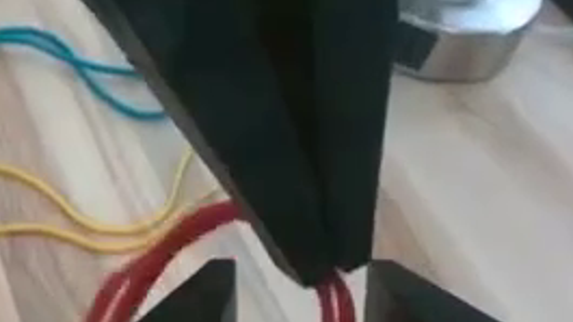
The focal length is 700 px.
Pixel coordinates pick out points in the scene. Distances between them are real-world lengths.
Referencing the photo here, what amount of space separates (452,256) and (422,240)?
0.014 metres

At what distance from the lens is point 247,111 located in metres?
0.080

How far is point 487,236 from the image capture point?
0.310 m

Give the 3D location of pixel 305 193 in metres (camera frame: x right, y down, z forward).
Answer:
(0.002, 0.004, 0.087)

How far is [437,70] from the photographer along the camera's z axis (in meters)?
0.363

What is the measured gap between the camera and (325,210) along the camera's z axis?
0.293ft

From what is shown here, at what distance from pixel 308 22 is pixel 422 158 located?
259 millimetres

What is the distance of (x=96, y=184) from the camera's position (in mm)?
271

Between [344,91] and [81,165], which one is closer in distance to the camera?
[344,91]

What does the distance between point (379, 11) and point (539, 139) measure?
0.997 feet

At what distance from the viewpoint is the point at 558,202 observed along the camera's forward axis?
33.7cm

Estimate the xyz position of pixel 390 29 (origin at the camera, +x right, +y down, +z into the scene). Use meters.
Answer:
(0.012, -0.015, 0.083)

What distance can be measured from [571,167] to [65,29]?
0.253 m

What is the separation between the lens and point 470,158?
0.339 meters

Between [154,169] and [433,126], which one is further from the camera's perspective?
[433,126]

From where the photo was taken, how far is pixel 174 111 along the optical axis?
0.080m

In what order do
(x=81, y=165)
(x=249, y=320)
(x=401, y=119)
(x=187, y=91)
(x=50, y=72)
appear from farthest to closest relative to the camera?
1. (x=401, y=119)
2. (x=50, y=72)
3. (x=81, y=165)
4. (x=249, y=320)
5. (x=187, y=91)

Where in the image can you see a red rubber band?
(191,264)
